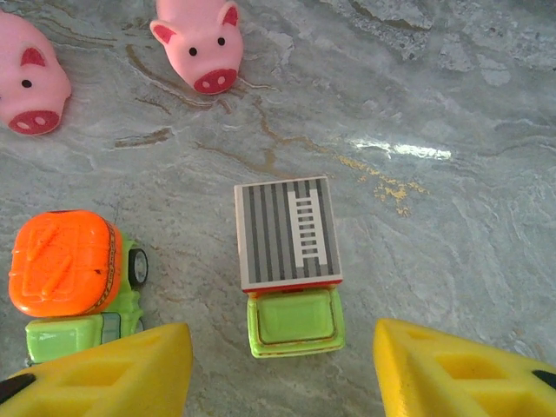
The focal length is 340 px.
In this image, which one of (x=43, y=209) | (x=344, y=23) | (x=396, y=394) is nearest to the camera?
(x=396, y=394)

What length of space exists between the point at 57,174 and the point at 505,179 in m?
0.176

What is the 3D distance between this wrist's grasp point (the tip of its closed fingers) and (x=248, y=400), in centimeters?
3.3

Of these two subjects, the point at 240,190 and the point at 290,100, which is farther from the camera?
the point at 290,100

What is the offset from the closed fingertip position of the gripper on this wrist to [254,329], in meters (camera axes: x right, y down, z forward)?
(-0.008, -0.001, 0.002)

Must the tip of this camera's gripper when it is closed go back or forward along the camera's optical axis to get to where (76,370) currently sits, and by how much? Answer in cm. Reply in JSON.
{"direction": "back", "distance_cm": 2.6}

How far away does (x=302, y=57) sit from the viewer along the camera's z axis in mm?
148

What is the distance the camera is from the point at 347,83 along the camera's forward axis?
0.469 feet

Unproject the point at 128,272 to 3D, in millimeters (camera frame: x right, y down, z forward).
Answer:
(-50, 21, 112)

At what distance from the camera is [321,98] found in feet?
0.463

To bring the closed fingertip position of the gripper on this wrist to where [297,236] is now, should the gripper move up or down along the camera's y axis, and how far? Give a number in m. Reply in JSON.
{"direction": "up", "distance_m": 0.028}

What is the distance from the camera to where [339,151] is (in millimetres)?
134

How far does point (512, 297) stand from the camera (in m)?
0.115

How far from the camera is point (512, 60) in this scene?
0.143 metres

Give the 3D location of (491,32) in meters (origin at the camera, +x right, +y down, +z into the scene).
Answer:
(0.093, -0.078, 0.148)

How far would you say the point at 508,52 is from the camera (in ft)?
0.473

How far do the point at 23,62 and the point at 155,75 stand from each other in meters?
0.047

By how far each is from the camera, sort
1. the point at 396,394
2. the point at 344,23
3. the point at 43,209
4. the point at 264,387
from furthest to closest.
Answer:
the point at 344,23 → the point at 43,209 → the point at 264,387 → the point at 396,394

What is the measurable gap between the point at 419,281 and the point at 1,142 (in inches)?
6.92

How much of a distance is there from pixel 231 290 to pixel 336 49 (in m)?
0.111

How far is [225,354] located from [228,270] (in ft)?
0.093

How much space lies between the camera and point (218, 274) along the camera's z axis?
0.122 metres

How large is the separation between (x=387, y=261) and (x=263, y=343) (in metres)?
0.054

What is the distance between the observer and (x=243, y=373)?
0.367ft

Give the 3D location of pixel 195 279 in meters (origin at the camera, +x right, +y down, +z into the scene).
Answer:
(-0.030, 0.025, 0.122)

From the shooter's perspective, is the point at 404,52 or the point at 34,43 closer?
the point at 34,43

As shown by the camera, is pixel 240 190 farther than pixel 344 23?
No
